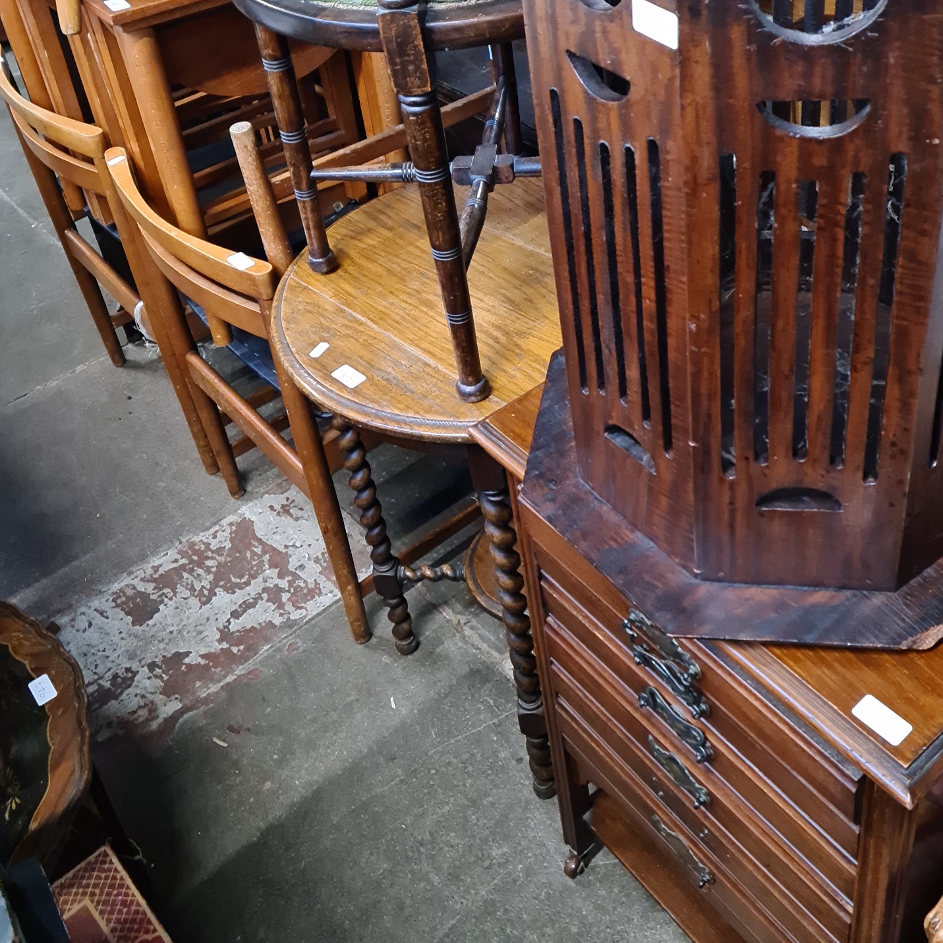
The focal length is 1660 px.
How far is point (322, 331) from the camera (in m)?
1.89
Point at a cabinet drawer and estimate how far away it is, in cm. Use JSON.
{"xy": [714, 820], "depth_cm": 153.1}
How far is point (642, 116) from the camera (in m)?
1.17
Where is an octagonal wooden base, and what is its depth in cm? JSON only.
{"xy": [803, 605], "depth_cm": 132.7}
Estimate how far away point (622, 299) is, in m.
1.28
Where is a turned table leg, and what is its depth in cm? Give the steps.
Pixel: (514, 616)
Edges: (484, 451), (547, 795)
Size in pixels = sqrt((547 - 484)^2 + (795 - 451)^2) = 350 px
Physical size ≈ 39.4 cm
Distance from the camera = focal length * physical size / size in pixels = 1660 * 39.4 / 350 = 186.9 cm
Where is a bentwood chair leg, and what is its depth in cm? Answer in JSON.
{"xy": [406, 46], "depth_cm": 148.3}
